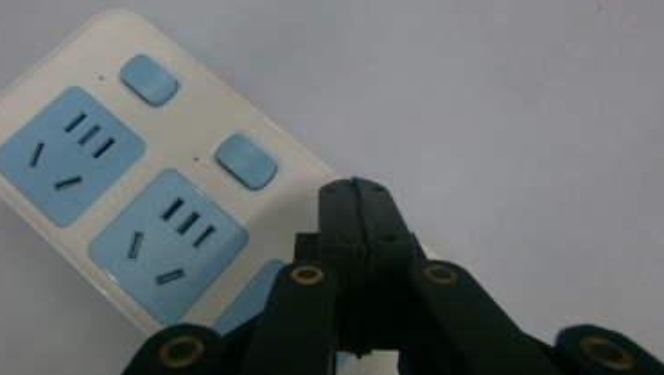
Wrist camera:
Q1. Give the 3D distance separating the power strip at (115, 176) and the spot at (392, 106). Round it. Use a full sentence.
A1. The segment joining the power strip at (115, 176) and the spot at (392, 106) has a length of 11 cm.

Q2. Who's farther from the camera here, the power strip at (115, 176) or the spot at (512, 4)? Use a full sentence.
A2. Of the power strip at (115, 176) and the spot at (512, 4), the more remote from the camera is the spot at (512, 4).

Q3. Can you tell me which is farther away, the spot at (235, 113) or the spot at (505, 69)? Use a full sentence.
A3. Ranking the spot at (235, 113) and the spot at (505, 69) by depth, the farther comes out as the spot at (505, 69).

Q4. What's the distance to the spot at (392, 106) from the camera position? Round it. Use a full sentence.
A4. The camera sees the spot at (392, 106) at a depth of 16 cm.

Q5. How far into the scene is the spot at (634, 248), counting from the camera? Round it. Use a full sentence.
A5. The picture puts the spot at (634, 248) at a depth of 16 cm.

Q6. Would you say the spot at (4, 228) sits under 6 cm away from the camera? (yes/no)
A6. No

